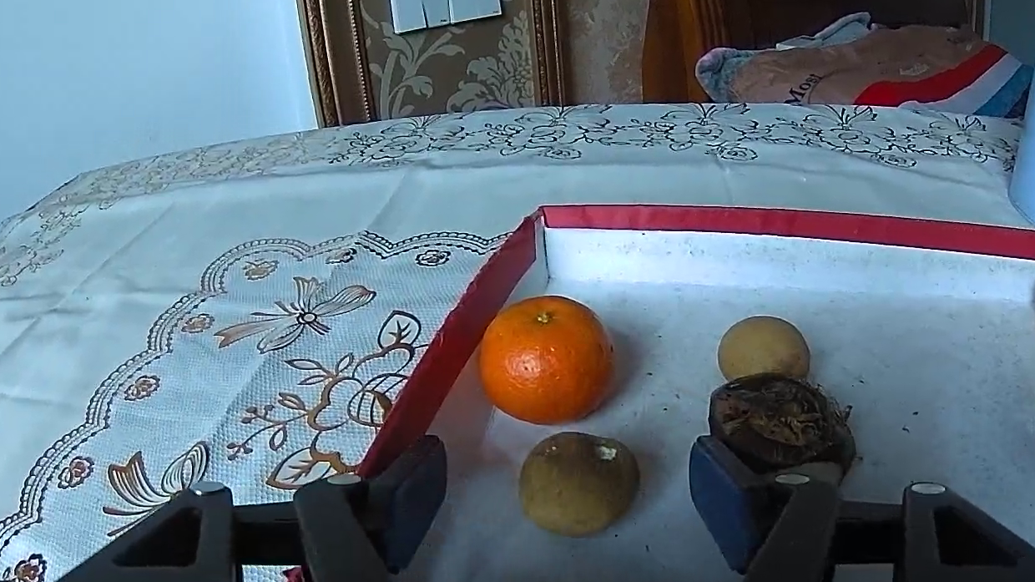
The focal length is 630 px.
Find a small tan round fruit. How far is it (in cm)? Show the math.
Location: (577, 479)
Edge pixels: (520, 472), (633, 497)
Size in pixels = sqrt((633 - 520)**2 + (497 - 472)**2) = 116 px
Actual size ~ 3.0 cm
Distance = focal length * actual size / size in pixels = 630 * 3.0 / 116 = 16.3 cm
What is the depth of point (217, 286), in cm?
30.0
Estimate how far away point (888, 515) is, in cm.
8.8
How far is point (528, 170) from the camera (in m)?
0.40
